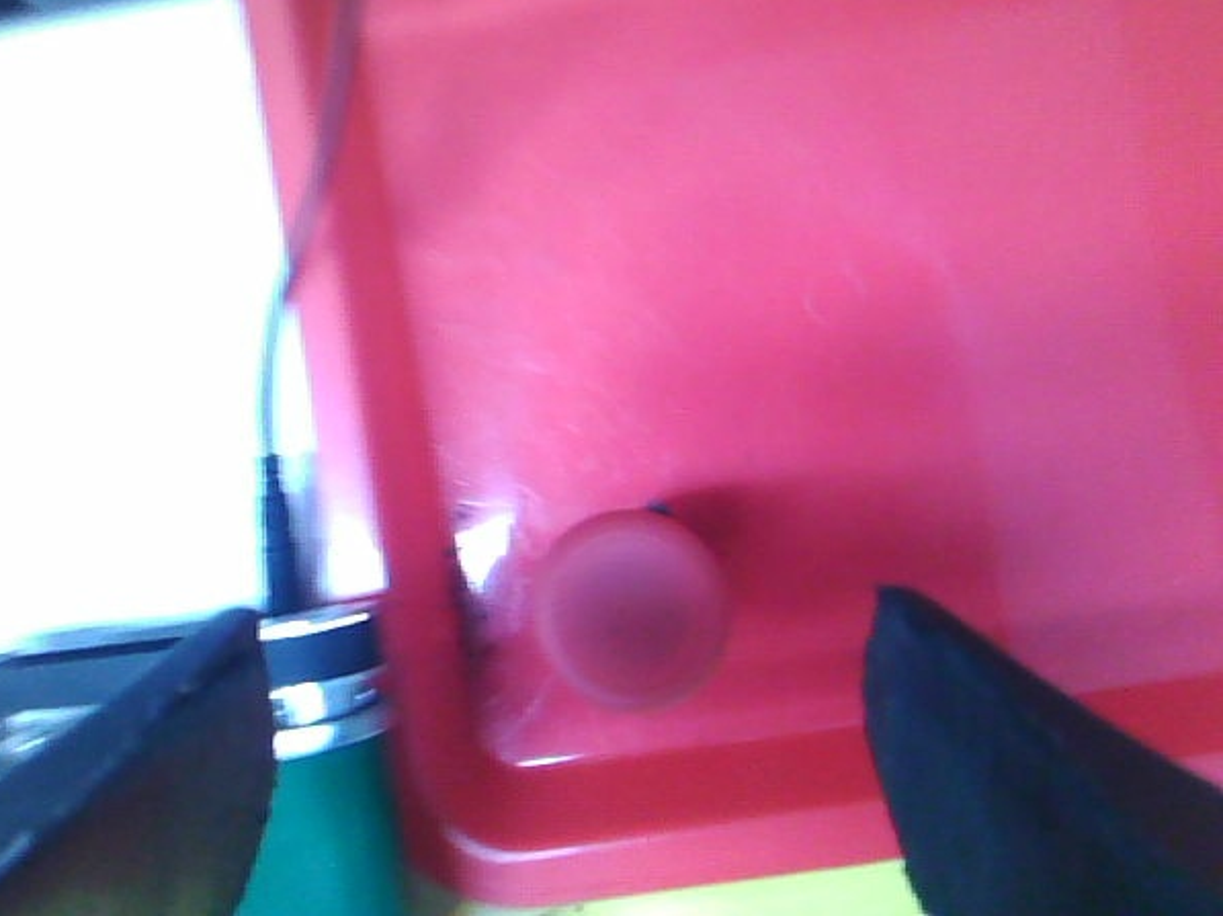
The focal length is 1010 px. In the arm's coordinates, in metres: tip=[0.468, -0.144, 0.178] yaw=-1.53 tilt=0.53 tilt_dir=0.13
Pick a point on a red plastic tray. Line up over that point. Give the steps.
Red plastic tray: at (810, 240)
Going straight down, the gripper lands at: (604, 637)
Error right in the image ≈ 0.055 m
Error up in the image ≈ 0.096 m
Image right, in the arm's axes = (cos(yaw), sin(yaw)) = (cos(-1.53), sin(-1.53)) = (0.041, -0.999)
Image up, in the arm's axes = (-sin(yaw), cos(yaw)) = (0.999, 0.041)
Move = error right · image right + error up · image up = 0.055 · (0.041, -0.999) + 0.096 · (0.999, 0.041) = (0.098, -0.051) m
Goal = tip + move = (0.468, -0.144) + (0.098, -0.051) = (0.566, -0.195) m
Length of the move = √(0.098² + (-0.051)²) = 0.110 m
Lined up already (within 0.02 m)? 0.110 ≥ 0.02, so no
